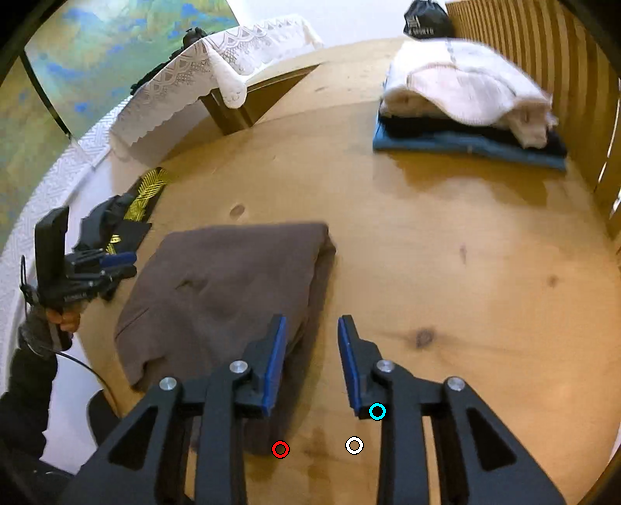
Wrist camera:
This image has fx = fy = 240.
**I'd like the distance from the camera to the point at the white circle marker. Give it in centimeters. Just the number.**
14.2

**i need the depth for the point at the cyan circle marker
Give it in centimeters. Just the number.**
6.6

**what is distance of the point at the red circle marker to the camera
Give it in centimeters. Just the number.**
15.6

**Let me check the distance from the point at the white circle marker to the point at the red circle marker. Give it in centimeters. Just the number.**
6.4

